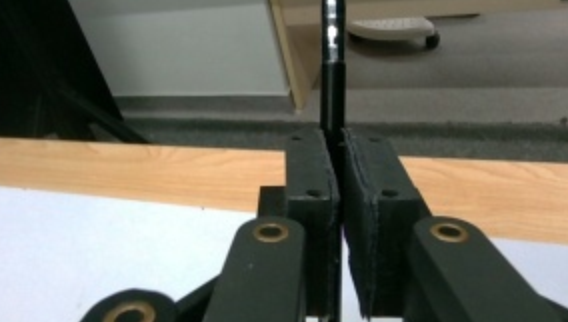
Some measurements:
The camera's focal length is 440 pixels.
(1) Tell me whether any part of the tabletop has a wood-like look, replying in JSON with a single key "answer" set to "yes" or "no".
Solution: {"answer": "yes"}
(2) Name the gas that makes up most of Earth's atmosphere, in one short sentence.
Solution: Nitrogen makes up most of Earth's atmosphere.
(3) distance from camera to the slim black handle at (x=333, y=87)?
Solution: 0.11 m
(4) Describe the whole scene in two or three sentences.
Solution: A black robotic gripper holds a thin, dark, upright rod between its two jaws. Below it is a wooden surface partly covered by something white. Behind that are a grey floor, a pale panel and the base of a piece of furniture.
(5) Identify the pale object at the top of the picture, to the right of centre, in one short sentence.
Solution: It is a light-coloured base with a dark caster wheel, resting on the floor.
